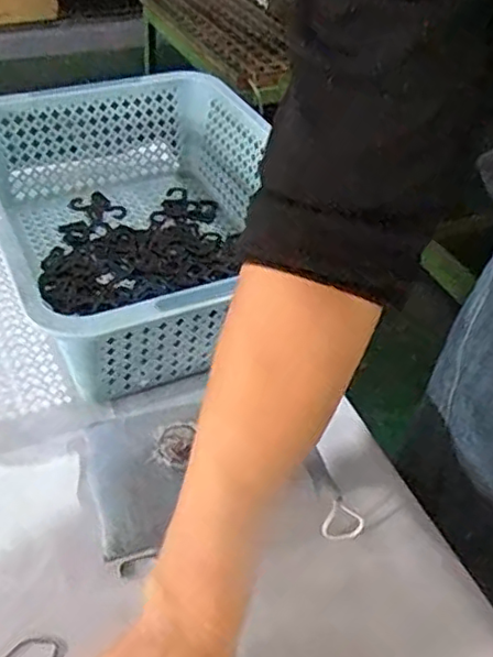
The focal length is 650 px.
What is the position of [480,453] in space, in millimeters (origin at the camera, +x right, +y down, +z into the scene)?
(175, 94, 500)

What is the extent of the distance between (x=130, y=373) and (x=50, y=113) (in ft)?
1.181

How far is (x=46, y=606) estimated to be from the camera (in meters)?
0.408

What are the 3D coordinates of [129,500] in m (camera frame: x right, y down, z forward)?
(-0.079, 0.114, 0.435)

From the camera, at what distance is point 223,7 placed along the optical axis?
158.1cm

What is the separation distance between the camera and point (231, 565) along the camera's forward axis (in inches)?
12.28

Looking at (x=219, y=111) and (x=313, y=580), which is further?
(x=219, y=111)

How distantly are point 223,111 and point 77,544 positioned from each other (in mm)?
502

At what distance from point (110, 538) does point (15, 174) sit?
18.20 inches

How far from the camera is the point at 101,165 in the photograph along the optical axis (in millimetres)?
762

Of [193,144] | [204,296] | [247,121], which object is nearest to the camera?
[204,296]

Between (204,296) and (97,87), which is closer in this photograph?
(204,296)

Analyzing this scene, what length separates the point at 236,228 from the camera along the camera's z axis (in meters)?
0.722

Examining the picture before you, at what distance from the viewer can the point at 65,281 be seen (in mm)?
637

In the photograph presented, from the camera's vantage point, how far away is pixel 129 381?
1.723 ft

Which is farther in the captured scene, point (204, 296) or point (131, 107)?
point (131, 107)

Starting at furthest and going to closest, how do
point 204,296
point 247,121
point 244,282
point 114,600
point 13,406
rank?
point 247,121, point 13,406, point 204,296, point 114,600, point 244,282

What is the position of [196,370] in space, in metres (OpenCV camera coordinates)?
(-0.043, 0.035, 0.556)

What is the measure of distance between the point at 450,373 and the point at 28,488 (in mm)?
339

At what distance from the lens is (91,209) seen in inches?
29.33

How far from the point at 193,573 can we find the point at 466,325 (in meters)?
0.305

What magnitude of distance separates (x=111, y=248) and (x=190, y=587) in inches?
17.73

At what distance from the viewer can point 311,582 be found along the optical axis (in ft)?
1.419
